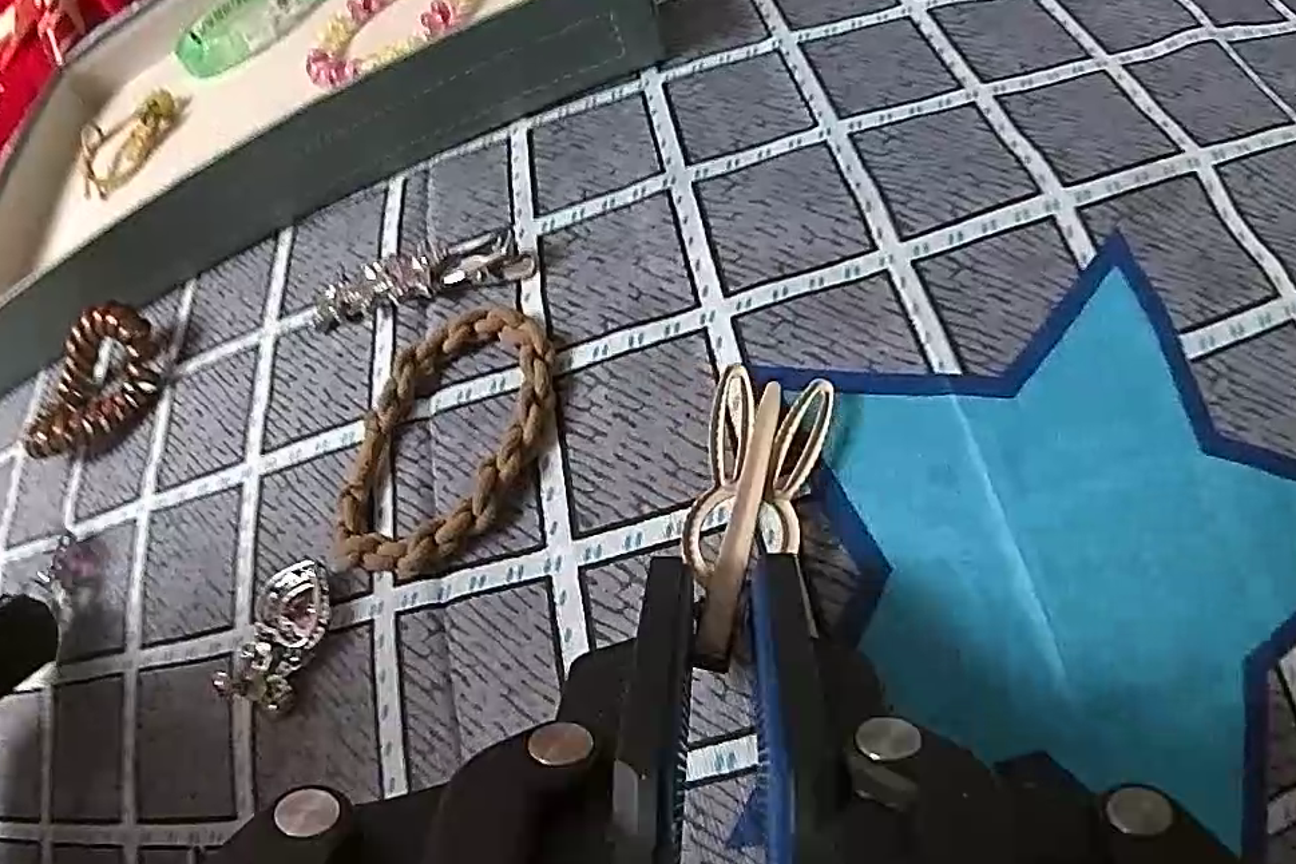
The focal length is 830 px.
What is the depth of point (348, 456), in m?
0.170
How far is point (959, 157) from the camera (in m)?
0.178
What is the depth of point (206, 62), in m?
0.286
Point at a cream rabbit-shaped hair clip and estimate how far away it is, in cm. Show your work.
Location: (769, 451)
Edges: (694, 506), (799, 532)
Span in the image = √((799 - 694)² + (532 - 506)²) = 108 px
True span ≈ 1.9 cm
Depth = focal length · true span / span in the image = 830 · 1.9 / 108 = 14.6 cm
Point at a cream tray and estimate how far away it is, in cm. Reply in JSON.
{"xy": [264, 149], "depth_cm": 19.6}
